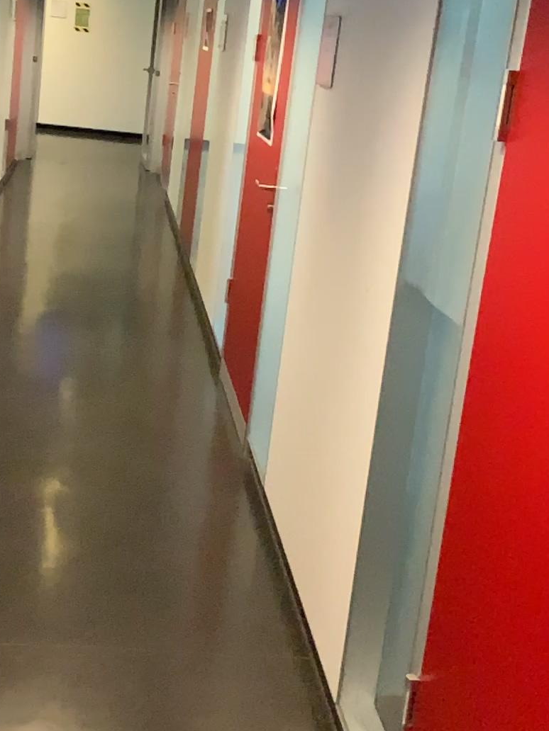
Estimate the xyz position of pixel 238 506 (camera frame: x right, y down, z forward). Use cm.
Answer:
(-13, 49, 399)

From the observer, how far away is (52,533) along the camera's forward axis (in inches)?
142

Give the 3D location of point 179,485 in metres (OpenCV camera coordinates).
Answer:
(-0.34, 0.43, 4.10)

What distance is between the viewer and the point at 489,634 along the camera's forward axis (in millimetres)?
1905

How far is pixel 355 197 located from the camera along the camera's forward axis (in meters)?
3.19

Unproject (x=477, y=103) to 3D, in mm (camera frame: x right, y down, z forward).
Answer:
(433, -559, 2385)

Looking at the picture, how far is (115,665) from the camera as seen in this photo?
2959 millimetres

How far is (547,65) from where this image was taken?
69.9 inches

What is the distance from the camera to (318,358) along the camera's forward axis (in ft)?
10.9

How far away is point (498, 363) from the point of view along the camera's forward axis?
1.93m

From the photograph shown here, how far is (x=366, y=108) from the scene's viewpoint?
3.06 metres

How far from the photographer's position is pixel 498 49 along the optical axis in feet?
7.47

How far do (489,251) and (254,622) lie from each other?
164 cm
